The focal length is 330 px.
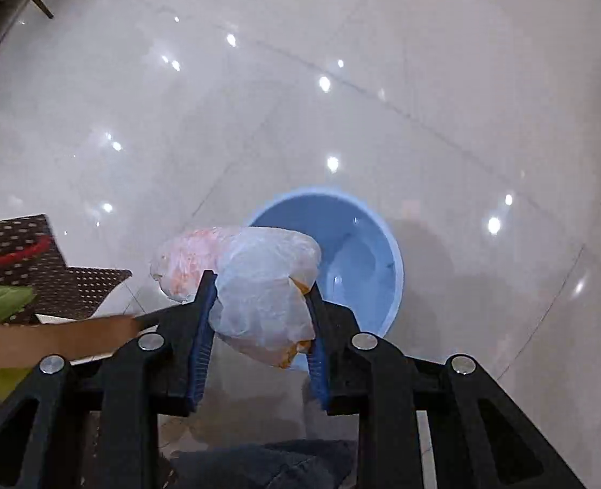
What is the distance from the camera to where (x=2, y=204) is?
1316mm

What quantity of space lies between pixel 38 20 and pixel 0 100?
841mm

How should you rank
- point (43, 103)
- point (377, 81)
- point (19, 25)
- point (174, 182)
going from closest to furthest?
point (377, 81)
point (174, 182)
point (43, 103)
point (19, 25)

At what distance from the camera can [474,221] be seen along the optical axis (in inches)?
25.55

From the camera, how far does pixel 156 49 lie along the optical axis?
1.03m

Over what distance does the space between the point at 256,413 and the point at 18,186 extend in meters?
1.61

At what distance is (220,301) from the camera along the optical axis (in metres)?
0.11

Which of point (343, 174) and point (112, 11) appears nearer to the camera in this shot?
point (343, 174)

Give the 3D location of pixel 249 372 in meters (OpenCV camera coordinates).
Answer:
(-0.112, 0.306, 0.742)

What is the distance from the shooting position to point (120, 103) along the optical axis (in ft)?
3.43

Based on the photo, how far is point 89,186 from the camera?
1.04 metres

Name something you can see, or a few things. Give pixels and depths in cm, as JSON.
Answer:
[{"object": "crumpled plastic bag", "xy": [262, 290], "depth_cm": 11.2}, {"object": "blue bin", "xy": [369, 263], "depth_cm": 60.2}]

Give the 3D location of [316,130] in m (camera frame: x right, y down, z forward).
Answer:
(0.043, -0.278, 0.785)

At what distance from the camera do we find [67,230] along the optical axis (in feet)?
3.44

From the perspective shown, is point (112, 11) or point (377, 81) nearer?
point (377, 81)

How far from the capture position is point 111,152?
1.02 meters

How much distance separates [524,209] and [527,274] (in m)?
0.14

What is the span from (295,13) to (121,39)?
2.857ft
